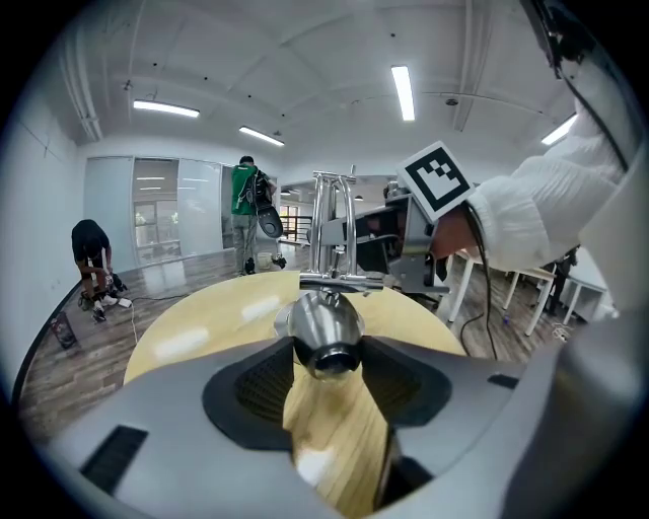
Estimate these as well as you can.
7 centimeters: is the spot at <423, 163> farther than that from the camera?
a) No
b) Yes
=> b
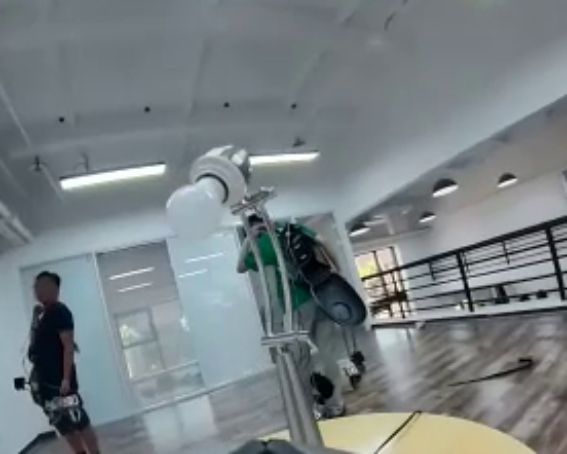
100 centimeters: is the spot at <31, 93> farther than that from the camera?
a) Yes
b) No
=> a
